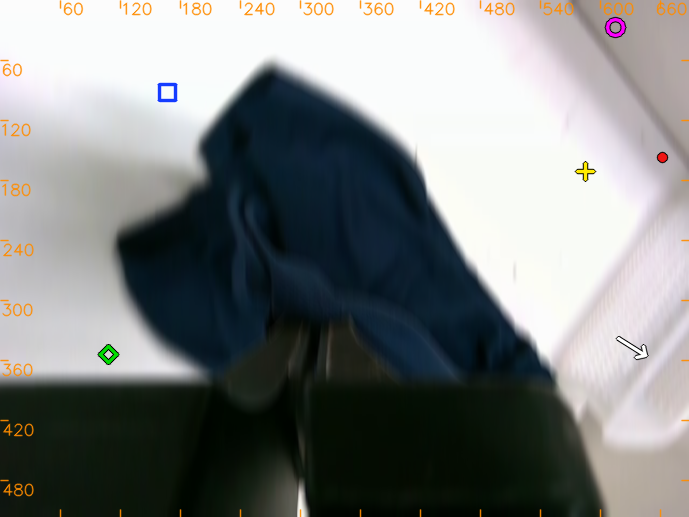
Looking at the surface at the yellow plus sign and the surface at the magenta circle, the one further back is the surface at the yellow plus sign.
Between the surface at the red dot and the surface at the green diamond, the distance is 0.627 m.
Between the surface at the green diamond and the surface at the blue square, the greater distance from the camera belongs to the surface at the green diamond.
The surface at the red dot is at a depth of 0.509 m.
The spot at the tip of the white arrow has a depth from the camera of 0.694 m.
